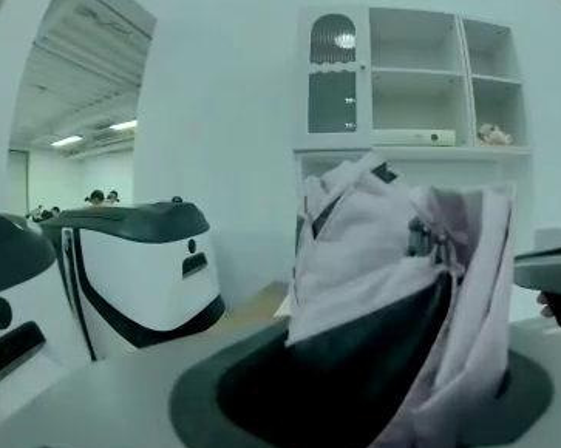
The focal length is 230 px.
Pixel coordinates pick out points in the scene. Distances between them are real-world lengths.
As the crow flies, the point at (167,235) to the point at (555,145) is 182 centimetres.
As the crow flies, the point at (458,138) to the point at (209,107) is 123 centimetres.
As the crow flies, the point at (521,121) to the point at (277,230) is 122 centimetres.
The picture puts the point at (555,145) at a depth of 61 centimetres.
